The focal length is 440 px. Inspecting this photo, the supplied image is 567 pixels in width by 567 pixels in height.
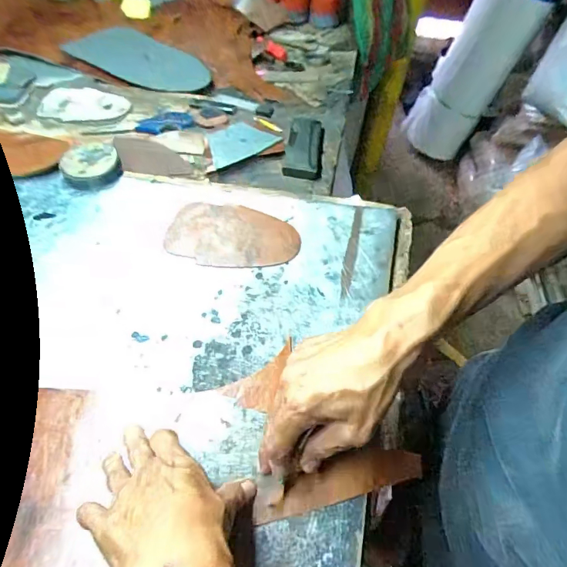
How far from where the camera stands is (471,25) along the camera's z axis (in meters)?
1.809

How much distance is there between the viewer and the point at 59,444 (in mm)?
381

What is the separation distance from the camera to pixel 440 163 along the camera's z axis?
2.214 m

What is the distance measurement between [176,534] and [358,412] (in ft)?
0.447

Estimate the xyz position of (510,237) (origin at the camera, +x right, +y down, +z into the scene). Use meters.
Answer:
(0.166, -0.034, 0.320)

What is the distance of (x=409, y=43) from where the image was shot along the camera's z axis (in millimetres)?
1221

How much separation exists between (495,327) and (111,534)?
1.441ft

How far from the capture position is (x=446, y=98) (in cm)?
204.9

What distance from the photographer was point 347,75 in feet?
2.982

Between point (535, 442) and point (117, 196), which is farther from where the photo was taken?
point (117, 196)

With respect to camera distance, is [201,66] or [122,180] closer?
[122,180]

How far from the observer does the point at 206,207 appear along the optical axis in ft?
1.850

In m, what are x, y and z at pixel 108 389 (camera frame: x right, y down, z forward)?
(-0.167, 0.101, 0.415)

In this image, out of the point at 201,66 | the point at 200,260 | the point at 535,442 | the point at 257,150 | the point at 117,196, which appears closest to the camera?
the point at 535,442

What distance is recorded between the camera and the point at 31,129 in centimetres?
72.8

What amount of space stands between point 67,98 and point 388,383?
755 mm

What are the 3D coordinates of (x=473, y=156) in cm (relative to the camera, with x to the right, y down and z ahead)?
(83.7, -55.9, 192.2)

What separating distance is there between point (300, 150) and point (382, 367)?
46.7cm

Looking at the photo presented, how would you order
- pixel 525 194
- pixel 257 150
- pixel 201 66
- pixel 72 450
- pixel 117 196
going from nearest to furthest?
1. pixel 525 194
2. pixel 72 450
3. pixel 117 196
4. pixel 257 150
5. pixel 201 66

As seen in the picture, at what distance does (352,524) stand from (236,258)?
0.987 feet

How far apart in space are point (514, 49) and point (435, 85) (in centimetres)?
33.0

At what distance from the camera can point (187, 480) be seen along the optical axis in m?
0.284

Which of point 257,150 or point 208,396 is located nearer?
point 208,396
